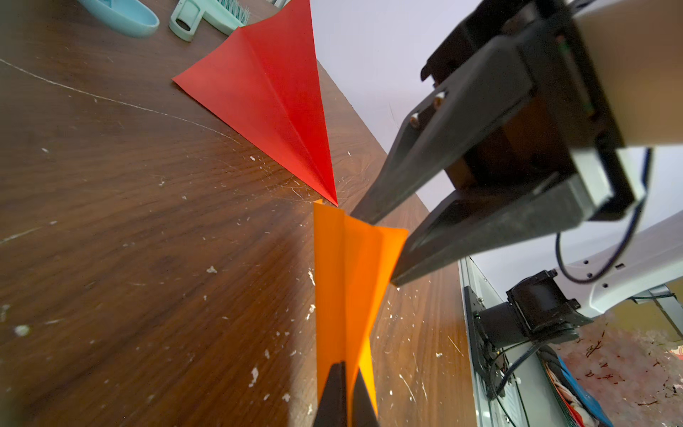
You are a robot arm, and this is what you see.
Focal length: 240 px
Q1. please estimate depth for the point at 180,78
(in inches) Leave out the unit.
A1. 8.3

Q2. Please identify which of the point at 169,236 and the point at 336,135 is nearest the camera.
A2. point at 169,236

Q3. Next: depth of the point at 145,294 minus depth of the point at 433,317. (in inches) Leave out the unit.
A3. -8.4

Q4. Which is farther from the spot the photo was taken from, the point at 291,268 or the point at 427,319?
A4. point at 427,319

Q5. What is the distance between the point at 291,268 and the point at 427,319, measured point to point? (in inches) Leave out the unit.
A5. 8.3

